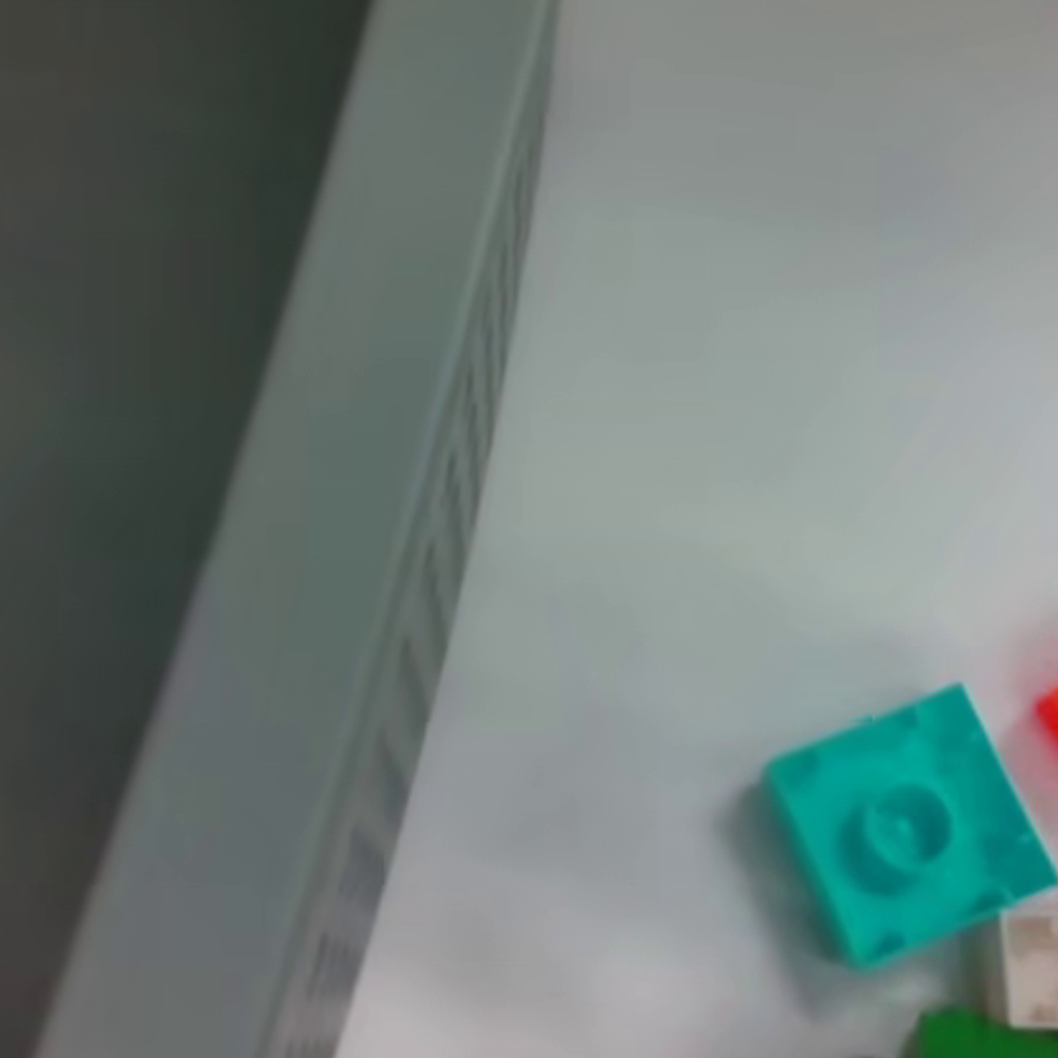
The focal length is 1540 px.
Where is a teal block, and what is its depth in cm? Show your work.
Location: (909, 820)
Endpoints: (799, 876), (1009, 778)
Apparent span = √((1009 - 799)² + (876 - 778)²) = 232 px
Real span ≈ 3.3 cm
Depth = focal length · real span / apparent span = 1540 · 3.3 / 232 = 21.9 cm
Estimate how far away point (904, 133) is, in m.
0.27
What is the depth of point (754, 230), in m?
0.26
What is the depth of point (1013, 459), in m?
0.25
